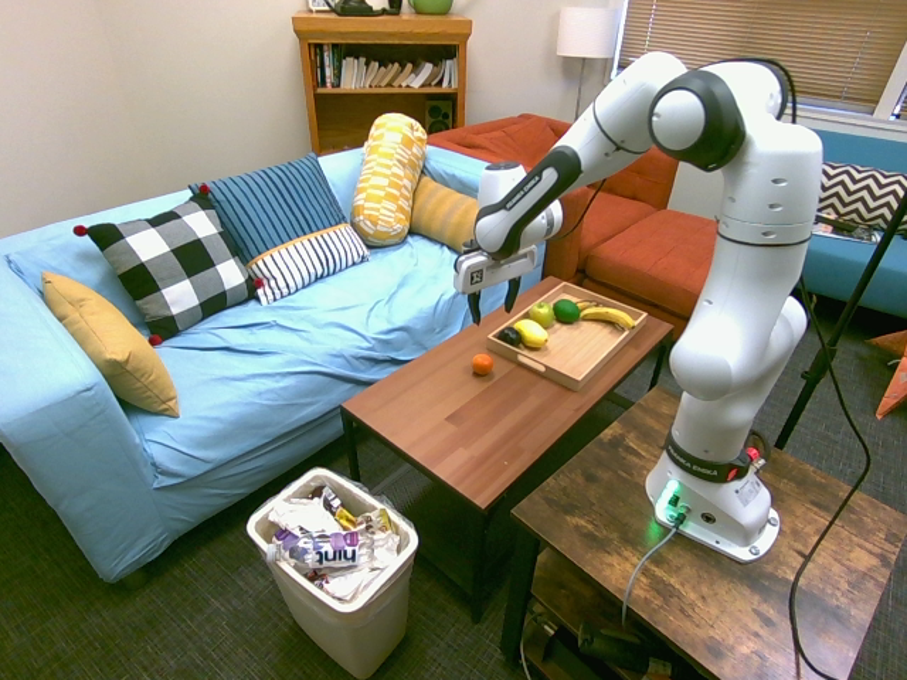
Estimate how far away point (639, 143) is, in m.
0.813
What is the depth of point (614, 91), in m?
0.781
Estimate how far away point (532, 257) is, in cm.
122.1
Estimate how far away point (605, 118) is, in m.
0.799
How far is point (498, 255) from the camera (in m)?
1.003
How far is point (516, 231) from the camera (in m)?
0.957
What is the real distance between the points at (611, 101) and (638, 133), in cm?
5.9
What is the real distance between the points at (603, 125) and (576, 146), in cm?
5.3
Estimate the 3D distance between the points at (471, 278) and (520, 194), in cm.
27.1
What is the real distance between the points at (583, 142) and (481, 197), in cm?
28.5
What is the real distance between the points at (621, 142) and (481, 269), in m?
0.421
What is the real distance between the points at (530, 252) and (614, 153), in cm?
39.6
